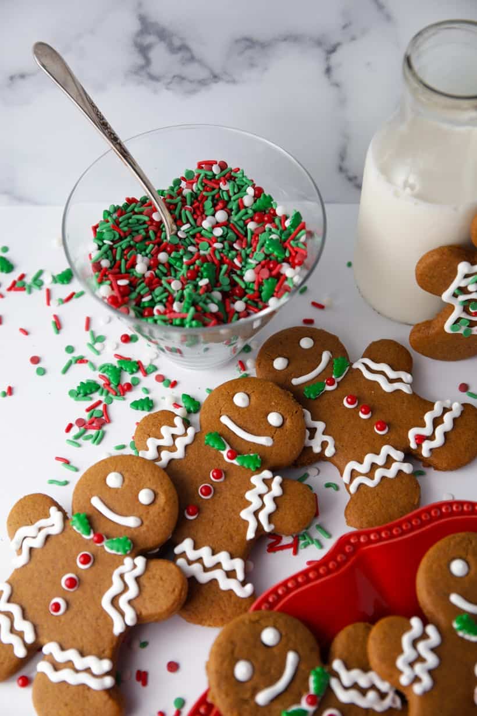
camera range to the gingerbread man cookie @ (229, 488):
45.2 centimeters
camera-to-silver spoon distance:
45.9 centimeters
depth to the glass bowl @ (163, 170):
50.2 centimeters
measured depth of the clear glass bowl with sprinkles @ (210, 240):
47.2 centimeters
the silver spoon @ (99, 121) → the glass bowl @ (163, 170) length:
5.0 centimeters
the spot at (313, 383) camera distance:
47.7 centimeters
